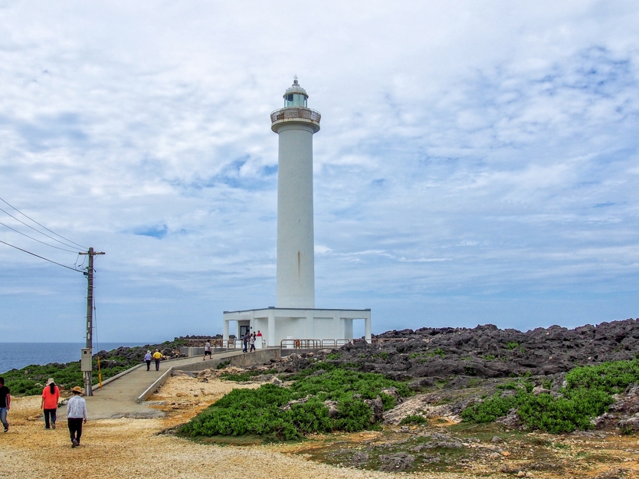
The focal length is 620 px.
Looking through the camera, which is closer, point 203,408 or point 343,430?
point 343,430

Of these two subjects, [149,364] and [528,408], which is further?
[149,364]

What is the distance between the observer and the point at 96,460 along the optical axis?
37.7 feet

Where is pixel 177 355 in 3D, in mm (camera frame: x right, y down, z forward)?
(-9574, 7865, 41460)

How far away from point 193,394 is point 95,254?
21.3 feet

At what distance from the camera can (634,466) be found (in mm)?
9750

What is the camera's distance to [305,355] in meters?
34.3

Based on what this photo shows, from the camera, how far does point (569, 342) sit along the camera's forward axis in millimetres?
29679

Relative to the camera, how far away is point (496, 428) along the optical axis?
13.1 meters

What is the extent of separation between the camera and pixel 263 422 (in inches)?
551

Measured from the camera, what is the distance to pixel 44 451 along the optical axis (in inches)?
495

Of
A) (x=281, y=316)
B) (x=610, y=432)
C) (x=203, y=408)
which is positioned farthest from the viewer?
(x=281, y=316)

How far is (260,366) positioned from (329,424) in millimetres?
20531

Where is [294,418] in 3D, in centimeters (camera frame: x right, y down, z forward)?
(-58, 419, 1432)

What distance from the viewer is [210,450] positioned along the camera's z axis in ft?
40.6

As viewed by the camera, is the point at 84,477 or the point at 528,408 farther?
the point at 528,408

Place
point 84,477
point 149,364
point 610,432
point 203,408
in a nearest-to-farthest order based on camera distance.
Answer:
1. point 84,477
2. point 610,432
3. point 203,408
4. point 149,364

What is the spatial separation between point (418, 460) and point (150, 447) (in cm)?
575

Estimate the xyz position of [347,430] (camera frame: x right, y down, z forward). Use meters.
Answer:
(0.65, 4.42, 14.21)

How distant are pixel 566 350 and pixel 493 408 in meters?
15.1

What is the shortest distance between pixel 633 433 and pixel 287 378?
659 inches

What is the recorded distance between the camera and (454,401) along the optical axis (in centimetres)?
1624

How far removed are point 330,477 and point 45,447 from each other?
6.80m
